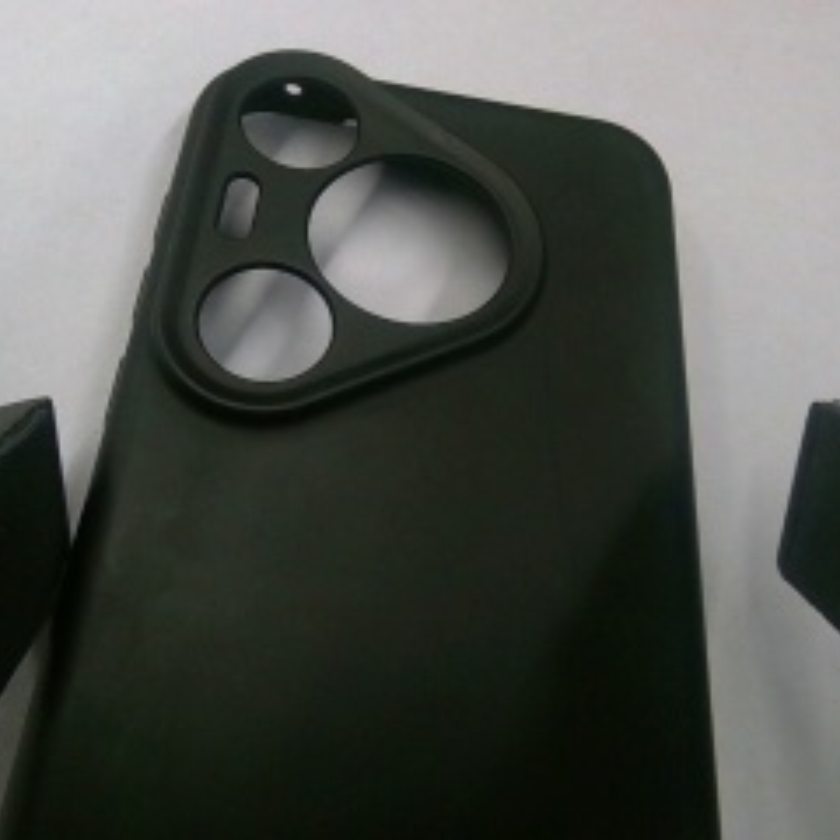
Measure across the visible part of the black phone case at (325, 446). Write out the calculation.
Real span ≈ 7.6 cm
Edges: (103, 446), (687, 446)
Span in pixels = 687 − 103 = 584 px
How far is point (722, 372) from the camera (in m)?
0.120
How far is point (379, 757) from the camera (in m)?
0.082
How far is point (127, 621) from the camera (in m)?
0.086
